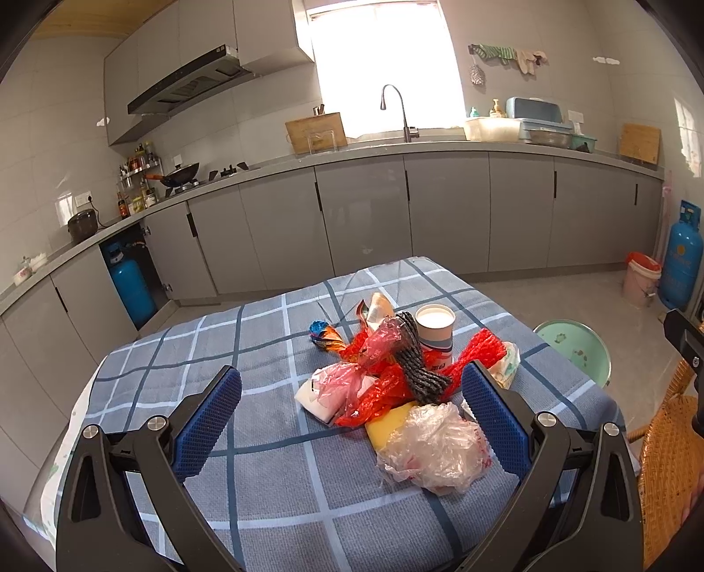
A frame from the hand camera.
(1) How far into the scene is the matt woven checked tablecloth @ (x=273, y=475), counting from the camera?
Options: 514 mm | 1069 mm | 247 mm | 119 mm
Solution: 247 mm
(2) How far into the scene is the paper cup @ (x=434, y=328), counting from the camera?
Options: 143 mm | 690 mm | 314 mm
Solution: 314 mm
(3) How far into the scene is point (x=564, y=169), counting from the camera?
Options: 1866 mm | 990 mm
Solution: 990 mm
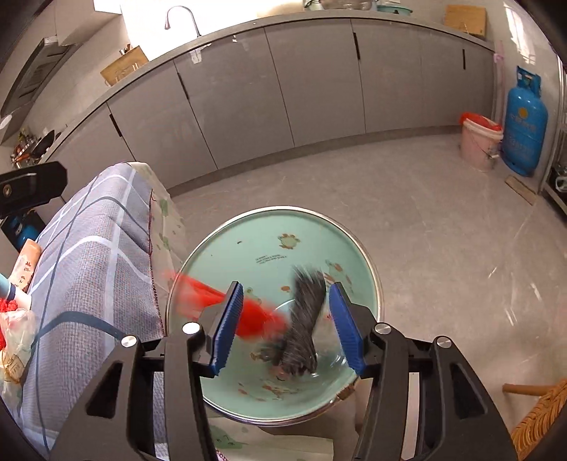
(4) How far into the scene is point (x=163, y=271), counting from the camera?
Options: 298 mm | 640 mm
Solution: 298 mm
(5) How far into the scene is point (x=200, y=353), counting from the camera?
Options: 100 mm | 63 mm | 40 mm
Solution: 63 mm
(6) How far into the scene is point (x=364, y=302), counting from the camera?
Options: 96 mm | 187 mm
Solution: 187 mm
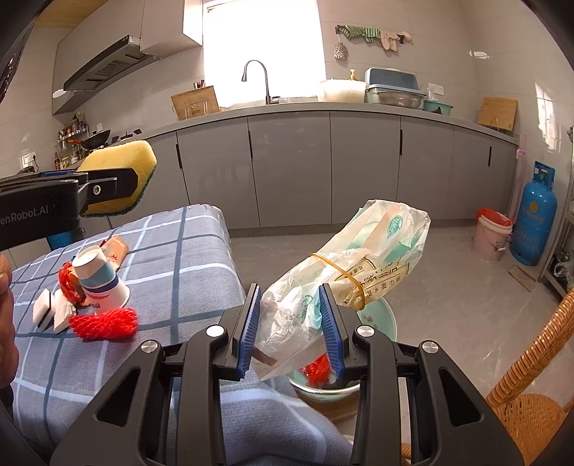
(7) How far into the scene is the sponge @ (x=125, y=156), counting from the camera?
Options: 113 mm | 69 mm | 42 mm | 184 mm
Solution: 113 mm
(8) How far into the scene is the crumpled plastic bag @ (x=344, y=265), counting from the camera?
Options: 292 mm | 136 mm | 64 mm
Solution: 136 mm
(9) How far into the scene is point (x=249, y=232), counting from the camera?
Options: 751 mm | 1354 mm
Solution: 1354 mm
